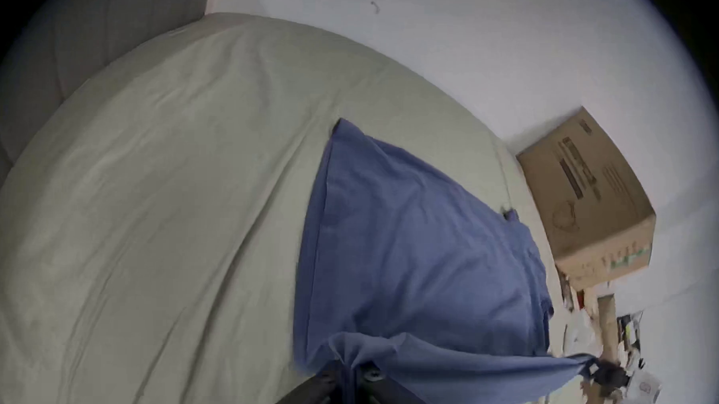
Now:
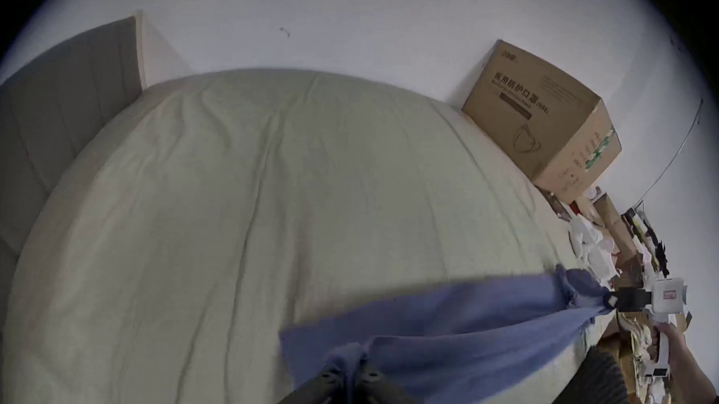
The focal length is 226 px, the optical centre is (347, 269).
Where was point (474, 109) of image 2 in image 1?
[529, 162]
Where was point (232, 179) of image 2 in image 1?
[252, 157]
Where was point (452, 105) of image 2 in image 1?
[509, 148]
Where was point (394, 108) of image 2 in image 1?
[456, 131]
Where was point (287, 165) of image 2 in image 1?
[321, 160]
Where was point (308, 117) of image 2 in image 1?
[365, 107]
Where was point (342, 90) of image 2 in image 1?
[411, 89]
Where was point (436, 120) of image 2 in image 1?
[491, 160]
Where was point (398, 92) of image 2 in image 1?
[464, 114]
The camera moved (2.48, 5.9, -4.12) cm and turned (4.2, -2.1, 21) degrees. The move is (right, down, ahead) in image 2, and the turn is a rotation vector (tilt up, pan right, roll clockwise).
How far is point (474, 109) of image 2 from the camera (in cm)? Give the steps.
Same point in image 1: (529, 162)
Lens distortion: too large to triangulate
Depth by eye ~ 84.1 cm
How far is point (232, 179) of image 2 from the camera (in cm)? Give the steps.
Same point in image 1: (252, 157)
Lens distortion: too large to triangulate
Depth by eye ~ 26.9 cm
